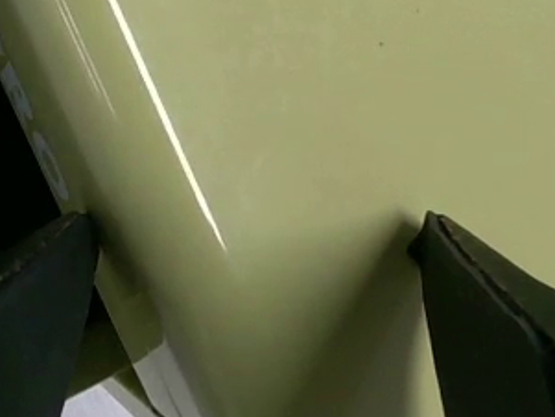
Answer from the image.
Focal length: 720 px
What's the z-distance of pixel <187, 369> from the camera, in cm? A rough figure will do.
14

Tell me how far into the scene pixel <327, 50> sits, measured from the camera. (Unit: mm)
141

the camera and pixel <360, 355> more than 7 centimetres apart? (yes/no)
yes

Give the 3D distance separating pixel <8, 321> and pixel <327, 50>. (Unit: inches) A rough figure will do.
3

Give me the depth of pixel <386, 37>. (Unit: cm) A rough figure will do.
15

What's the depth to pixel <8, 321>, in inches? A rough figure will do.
4

